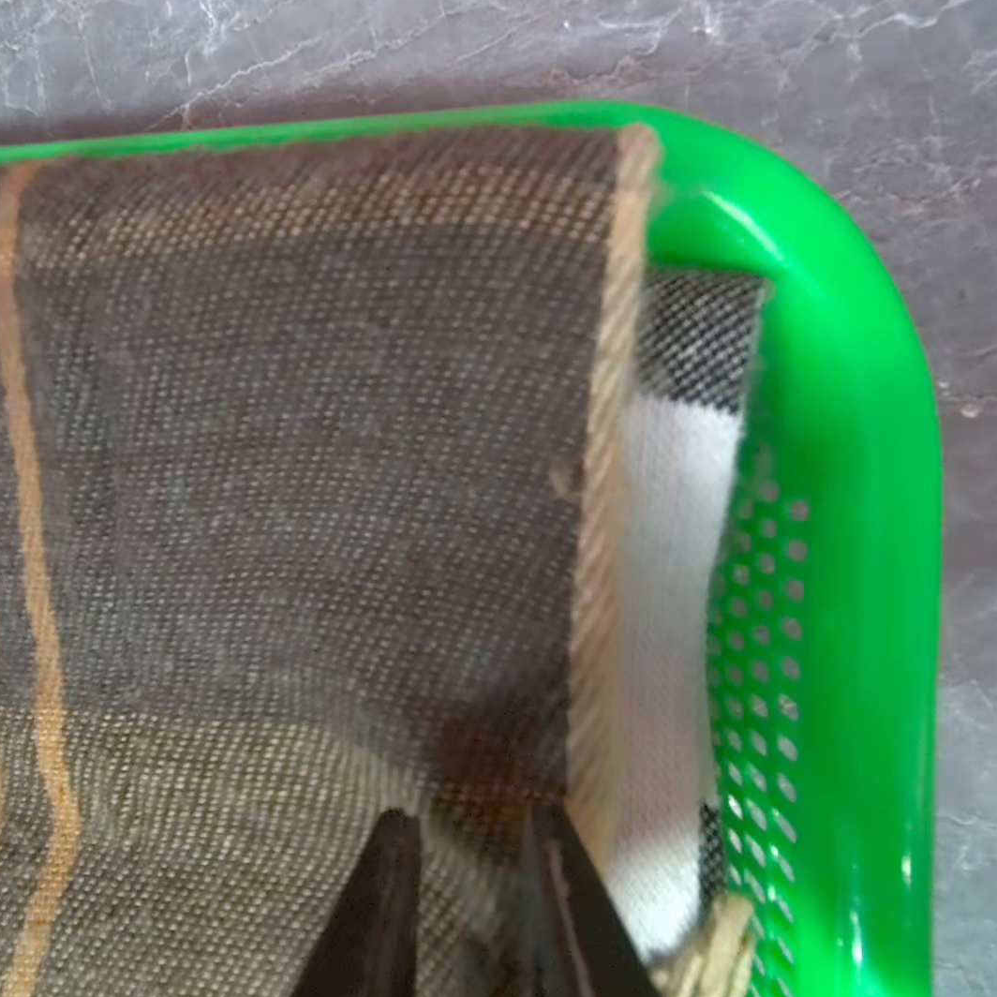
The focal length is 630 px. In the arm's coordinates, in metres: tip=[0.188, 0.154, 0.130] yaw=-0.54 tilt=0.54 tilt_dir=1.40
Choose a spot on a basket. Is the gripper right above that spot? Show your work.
Basket: at (859, 422)
Where the gripper would land: (543, 669)
Gap right in the picture ≈ 0.065 m
Gap up in the picture ≈ 0.065 m
Picture right, in the arm's axes = (cos(yaw), sin(yaw)) = (cos(-0.54), sin(-0.54)) = (0.858, -0.514)
Picture up, in the arm's axes = (-sin(yaw), cos(yaw)) = (0.514, 0.858)
Move = gap right · picture right + gap up · picture up = 0.065 · (0.858, -0.514) + 0.065 · (0.514, 0.858) = (0.089, 0.022) m
New position = tip + move = (0.188, 0.154) + (0.089, 0.022) = (0.277, 0.176) m
Distance to move = √(0.089² + 0.022²) = 0.092 m
Lined up (within 0.02 m)? 0.092 ≥ 0.02, so no
